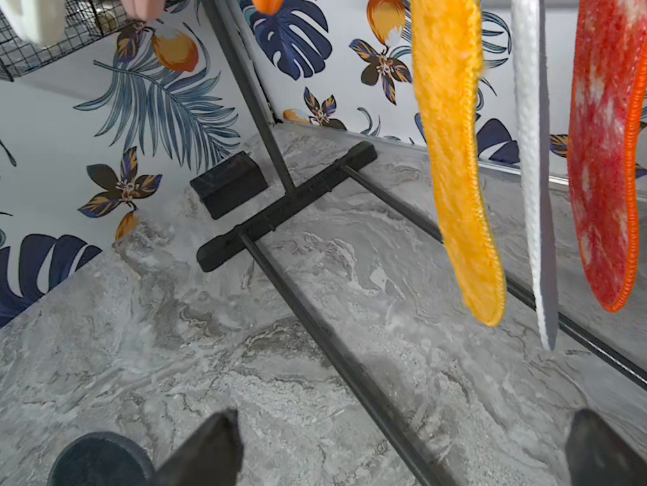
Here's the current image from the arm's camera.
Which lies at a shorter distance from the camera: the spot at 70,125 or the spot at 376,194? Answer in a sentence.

The spot at 376,194 is closer.

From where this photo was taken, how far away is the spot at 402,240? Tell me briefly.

Somewhere near 0.571 m.

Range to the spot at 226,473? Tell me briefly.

Depth: 0.097 m.

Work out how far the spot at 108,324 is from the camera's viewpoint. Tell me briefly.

Somewhere near 0.653 m.

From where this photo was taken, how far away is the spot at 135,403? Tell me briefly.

0.542 m from the camera.

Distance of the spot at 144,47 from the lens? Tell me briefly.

Looks like 0.787 m.

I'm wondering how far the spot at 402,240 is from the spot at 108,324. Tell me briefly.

Just about 0.405 m.

